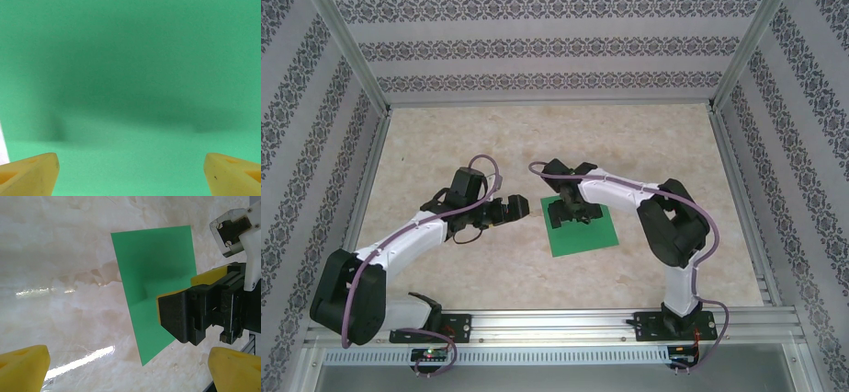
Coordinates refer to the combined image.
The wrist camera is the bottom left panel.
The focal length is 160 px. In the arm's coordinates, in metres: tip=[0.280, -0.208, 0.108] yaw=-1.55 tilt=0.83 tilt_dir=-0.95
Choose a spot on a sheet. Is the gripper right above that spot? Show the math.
Sheet: at (151, 257)
Spot straight below the gripper: (66, 326)
Offset right in the image ≈ 0.124 m
Offset up in the image ≈ 0.086 m
Image right, in the arm's axes = (cos(yaw), sin(yaw)) = (cos(-1.55), sin(-1.55)) = (0.021, -1.000)
Image up, in the arm's axes = (-sin(yaw), cos(yaw)) = (1.000, 0.021)
Move = offset right × image right + offset up × image up = 0.124 × (0.021, -1.000) + 0.086 × (1.000, 0.021) = (0.089, -0.122) m
Target = tip + move = (0.280, -0.208) + (0.089, -0.122) = (0.369, -0.330) m
Length of the move = √(0.089² + (-0.122)²) = 0.151 m
Lined up (within 0.02 m)? 0.151 ≥ 0.02, so no
